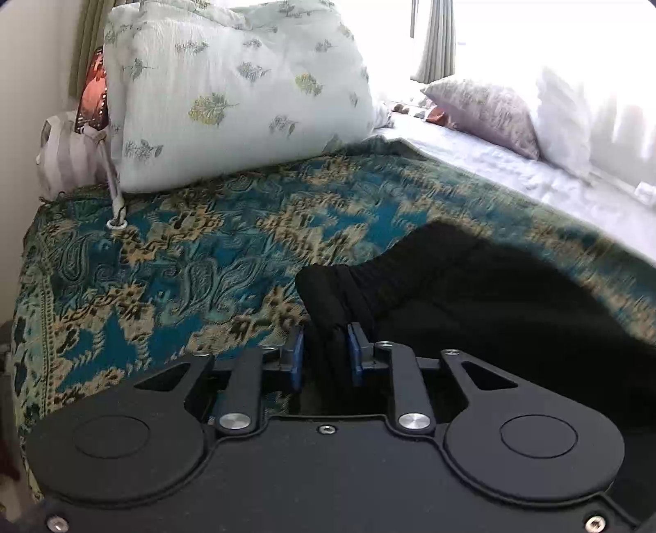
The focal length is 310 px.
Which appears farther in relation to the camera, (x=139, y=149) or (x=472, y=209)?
(x=472, y=209)

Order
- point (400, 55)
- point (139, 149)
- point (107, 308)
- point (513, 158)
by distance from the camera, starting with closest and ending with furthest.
point (107, 308) < point (139, 149) < point (513, 158) < point (400, 55)

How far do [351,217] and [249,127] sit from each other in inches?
6.64

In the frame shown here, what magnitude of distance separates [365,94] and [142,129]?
38.7 cm

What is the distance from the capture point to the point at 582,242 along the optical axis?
0.28m

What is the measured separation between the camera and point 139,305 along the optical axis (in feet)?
0.61

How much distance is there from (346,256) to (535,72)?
853 millimetres

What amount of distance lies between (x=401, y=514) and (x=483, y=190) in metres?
0.46

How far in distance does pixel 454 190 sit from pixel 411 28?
1.39m

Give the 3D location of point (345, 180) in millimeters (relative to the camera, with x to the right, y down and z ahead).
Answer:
(25, -103, 395)

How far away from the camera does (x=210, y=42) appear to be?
0.32 m

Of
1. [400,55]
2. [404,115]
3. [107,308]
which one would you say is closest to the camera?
[107,308]

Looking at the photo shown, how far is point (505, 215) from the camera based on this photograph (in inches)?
13.38

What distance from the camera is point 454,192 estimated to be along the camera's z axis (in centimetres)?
38.6

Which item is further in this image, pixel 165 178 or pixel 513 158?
pixel 513 158

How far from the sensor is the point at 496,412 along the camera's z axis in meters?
0.06

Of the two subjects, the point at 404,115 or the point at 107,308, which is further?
the point at 404,115

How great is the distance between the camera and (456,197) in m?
0.37

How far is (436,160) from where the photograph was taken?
0.51 m

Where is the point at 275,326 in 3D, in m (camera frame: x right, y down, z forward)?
(-0.031, 0.042, 0.184)

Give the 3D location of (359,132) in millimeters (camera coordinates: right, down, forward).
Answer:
(58, -220, 499)

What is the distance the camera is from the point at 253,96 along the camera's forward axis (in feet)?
1.11

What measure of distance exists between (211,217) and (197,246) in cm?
5.4
